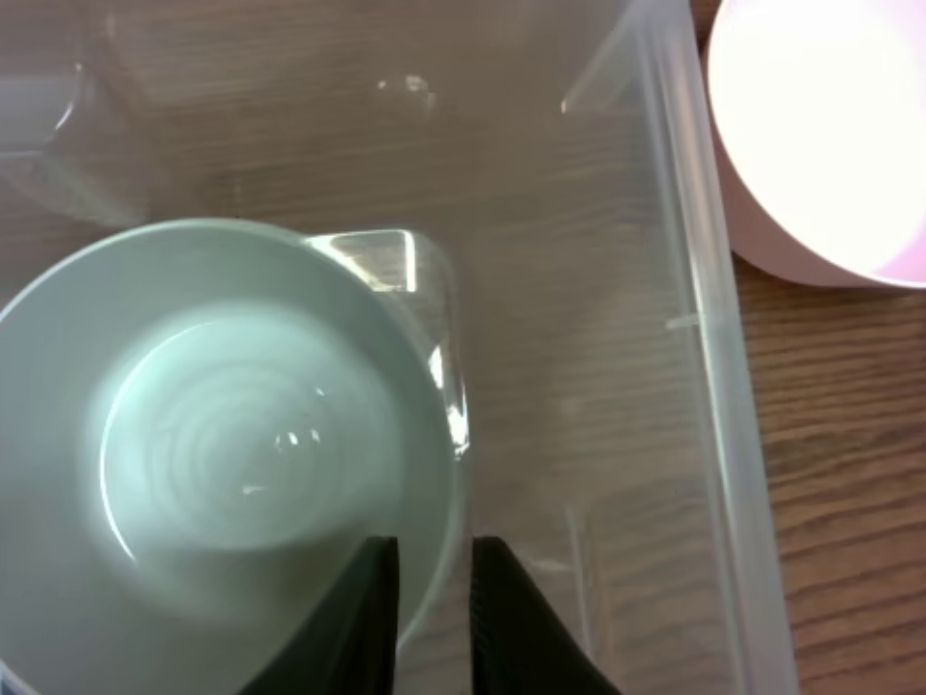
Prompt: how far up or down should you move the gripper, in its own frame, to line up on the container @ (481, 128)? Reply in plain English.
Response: The gripper's vertical error to the container @ (481, 128), expressed in its own frame, is 4.9 cm up.

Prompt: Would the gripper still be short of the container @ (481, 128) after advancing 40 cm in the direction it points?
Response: No

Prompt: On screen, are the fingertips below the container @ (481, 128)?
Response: Yes.

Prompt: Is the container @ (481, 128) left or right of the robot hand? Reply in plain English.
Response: The side of the gripper that the container @ (481, 128) is on is the right.

